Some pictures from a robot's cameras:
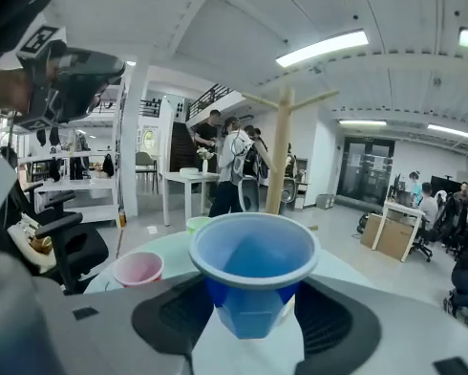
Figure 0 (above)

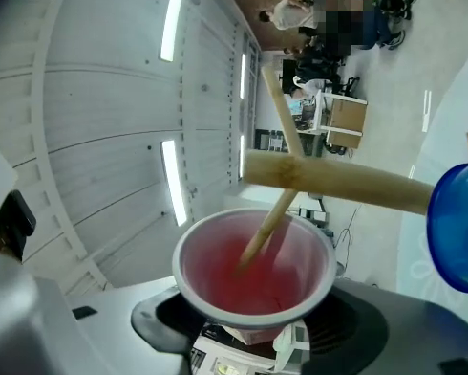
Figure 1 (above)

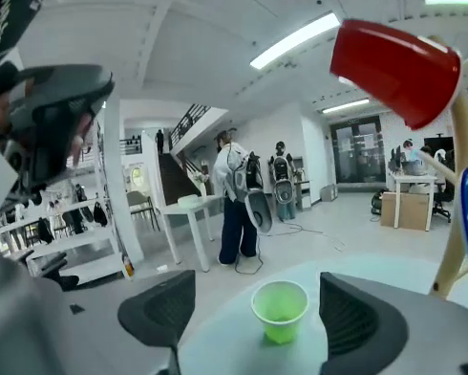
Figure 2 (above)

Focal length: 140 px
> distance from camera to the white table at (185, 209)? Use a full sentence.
Seen from the camera, the white table at (185, 209) lies at a depth of 146 centimeters.
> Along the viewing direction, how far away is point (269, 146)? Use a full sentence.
Looking through the camera, point (269, 146) is about 413 centimeters away.
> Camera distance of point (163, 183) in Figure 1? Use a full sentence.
The distance between the lens and point (163, 183) in Figure 1 is 227 centimeters.
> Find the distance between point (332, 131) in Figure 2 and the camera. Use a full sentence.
Measured from the camera, point (332, 131) in Figure 2 is 471 centimeters away.
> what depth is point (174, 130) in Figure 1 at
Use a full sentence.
The z-distance from the camera to point (174, 130) in Figure 1 is 229 centimeters.
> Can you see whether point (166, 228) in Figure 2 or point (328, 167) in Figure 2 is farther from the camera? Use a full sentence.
Out of point (166, 228) in Figure 2 and point (328, 167) in Figure 2, the one further from the camera is point (328, 167) in Figure 2.
